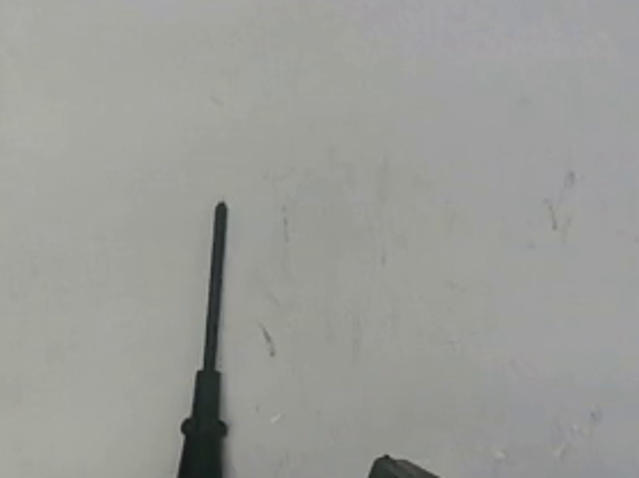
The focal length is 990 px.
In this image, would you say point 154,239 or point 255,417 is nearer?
point 255,417

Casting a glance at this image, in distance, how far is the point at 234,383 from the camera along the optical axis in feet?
1.137

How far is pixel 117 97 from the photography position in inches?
15.50

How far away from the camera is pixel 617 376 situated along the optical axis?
32.9 cm

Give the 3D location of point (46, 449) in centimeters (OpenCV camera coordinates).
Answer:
(-10.0, 7.7, 34.8)

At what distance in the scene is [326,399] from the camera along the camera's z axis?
0.340 metres

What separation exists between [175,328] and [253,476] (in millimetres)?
62

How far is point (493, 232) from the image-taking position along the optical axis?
1.154ft

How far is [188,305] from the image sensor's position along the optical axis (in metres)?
0.359

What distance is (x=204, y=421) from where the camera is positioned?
0.335 m

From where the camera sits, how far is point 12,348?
364 mm

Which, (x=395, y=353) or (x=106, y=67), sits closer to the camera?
(x=395, y=353)

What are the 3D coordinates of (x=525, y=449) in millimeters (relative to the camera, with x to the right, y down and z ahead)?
(63, 67, 325)

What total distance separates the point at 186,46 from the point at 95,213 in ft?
0.247

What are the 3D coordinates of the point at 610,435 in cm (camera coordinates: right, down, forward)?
(8.6, 6.1, 32.3)

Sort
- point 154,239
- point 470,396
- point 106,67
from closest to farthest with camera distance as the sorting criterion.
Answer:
point 470,396 < point 154,239 < point 106,67

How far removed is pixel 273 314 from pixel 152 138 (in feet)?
0.288

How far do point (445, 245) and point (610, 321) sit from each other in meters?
0.056

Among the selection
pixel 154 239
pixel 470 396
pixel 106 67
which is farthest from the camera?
pixel 106 67

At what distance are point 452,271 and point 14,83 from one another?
7.65 inches

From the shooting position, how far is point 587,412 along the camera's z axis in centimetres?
32.7

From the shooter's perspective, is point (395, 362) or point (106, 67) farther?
point (106, 67)

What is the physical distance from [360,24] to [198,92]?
6.4cm
